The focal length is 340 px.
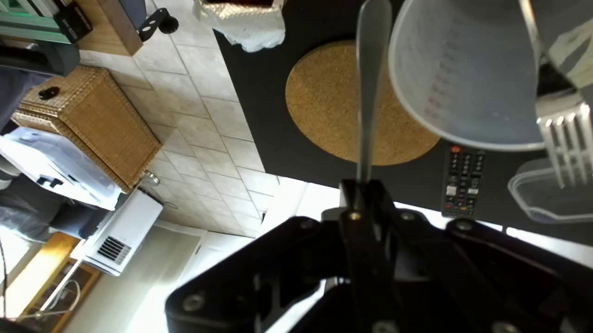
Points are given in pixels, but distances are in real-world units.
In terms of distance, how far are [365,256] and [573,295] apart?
0.056m

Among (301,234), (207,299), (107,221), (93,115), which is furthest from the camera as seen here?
(107,221)

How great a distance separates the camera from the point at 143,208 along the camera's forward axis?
336.9cm

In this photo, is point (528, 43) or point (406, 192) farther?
point (406, 192)

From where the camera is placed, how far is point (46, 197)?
2.789 m

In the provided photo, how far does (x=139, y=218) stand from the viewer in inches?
131.43

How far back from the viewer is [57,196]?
9.439 ft

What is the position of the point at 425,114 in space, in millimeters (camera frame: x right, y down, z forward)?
(79, -34, 213)

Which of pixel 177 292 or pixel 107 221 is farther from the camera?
pixel 107 221

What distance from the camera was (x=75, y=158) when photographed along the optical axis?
6.818ft

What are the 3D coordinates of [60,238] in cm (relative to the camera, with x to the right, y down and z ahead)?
(-223.6, 67.2, 320.4)

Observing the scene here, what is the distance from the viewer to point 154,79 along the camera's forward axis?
5.908 ft

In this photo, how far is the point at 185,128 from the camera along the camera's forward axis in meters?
2.123

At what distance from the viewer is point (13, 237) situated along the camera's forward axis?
120.84 inches

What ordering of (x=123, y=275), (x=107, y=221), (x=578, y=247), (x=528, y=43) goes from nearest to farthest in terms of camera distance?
1. (x=528, y=43)
2. (x=578, y=247)
3. (x=107, y=221)
4. (x=123, y=275)

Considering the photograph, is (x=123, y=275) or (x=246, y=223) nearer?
(x=246, y=223)

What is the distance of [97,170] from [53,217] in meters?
1.106

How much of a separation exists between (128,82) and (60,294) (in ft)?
8.663

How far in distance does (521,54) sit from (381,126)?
17.1cm

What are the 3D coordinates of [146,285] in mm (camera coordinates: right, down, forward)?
(-1619, 1256, 3616)

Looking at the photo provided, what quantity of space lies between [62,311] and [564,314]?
14.223 ft

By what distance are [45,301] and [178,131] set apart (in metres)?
2.422

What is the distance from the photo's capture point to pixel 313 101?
39.6cm
